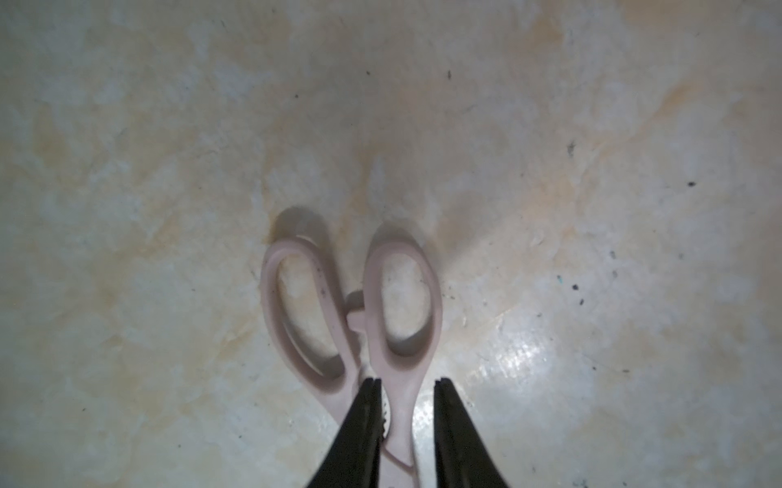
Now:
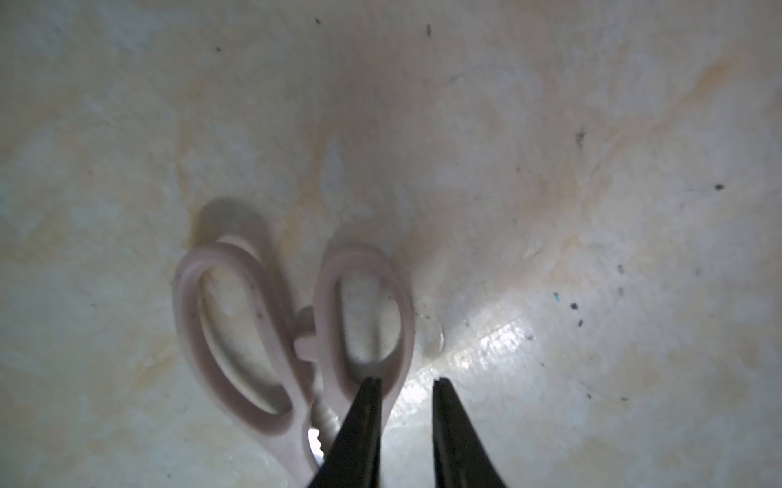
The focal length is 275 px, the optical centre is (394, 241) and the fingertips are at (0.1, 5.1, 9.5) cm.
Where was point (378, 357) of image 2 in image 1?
[412, 332]
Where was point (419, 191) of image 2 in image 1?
[444, 195]
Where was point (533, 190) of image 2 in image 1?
[535, 191]
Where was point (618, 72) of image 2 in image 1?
[597, 98]
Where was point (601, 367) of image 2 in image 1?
[603, 341]
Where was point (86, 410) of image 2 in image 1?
[180, 378]
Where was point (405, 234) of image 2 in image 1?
[433, 229]
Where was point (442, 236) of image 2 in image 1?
[463, 229]
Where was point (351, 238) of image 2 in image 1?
[390, 233]
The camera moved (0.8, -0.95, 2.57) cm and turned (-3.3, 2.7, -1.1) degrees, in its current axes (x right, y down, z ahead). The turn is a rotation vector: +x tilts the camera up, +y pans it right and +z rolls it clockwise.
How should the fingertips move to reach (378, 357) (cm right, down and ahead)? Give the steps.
Same point in image 1: (412, 332)
Lens distortion: small
With the camera's turn undone = (412, 332) rotated by (3.3, -2.7, 1.1) degrees = (397, 315)
Disparity in y = 315 - 357 = -42 px
Pixels from centre = 315 - 241 = 74 px
Depth = (focal length * move down - pixels from centre * move ahead) / disparity = (275 * (-0.95) - 74 * 2.57) / (-42) = (-261.25 - 190.18) / (-42) = -451.43 / (-42) = 10.7 cm
Right of the camera ≈ -0.6 cm
Down from the camera ≈ 4.2 cm
From the fingertips = (right, down, depth) - fingertips = (-0.6, 4.2, 10.7) - (0.1, 5.1, 9.5) = (-0.7, -0.9, 1.2) cm
Between the fingers? maybe
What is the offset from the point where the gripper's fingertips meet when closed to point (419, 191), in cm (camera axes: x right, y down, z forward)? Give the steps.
Same point in image 1: (444, 195)
Lens distortion: small
With the camera's turn undone = (444, 195) rotated by (3.3, -2.7, 1.1) degrees = (432, 180)
Disparity in x = 432 - 419 = 13 px
Pixels from centre = 432 - 394 = 38 px
Depth = (focal length * move right - pixels from centre * move ahead) / disparity = (275 * 0.8 - 38 * 2.57) / 13 = (220 - 97.66) / 13 = 122.34 / 13 = 9.4 cm
Right of the camera = (x - centre x) * depth / focal length = (419 - 394) * 9.4 / 275 = 0.9 cm
Down from the camera = (y - centre y) * depth / focal length = (191 - 241) * 9.4 / 275 = -1.7 cm
From the fingertips = (right, down, depth) - fingertips = (0.9, -1.7, 9.4) - (0.1, 5.1, 9.5) = (0.8, -6.8, -0.1) cm
Between the fingers? no
